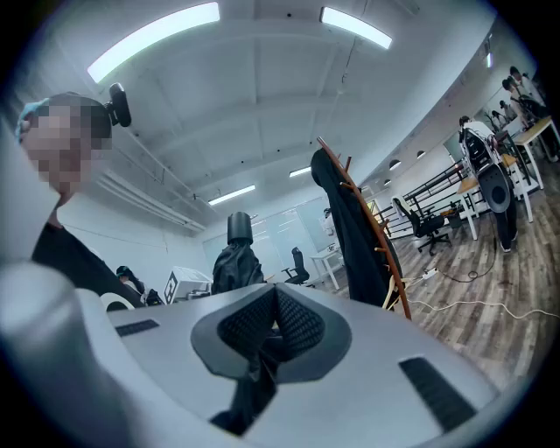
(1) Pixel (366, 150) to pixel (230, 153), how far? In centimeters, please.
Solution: 383.1 centimeters.
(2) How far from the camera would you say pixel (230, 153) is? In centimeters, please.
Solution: 296.5 centimeters.
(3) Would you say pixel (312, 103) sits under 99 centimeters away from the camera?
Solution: No.
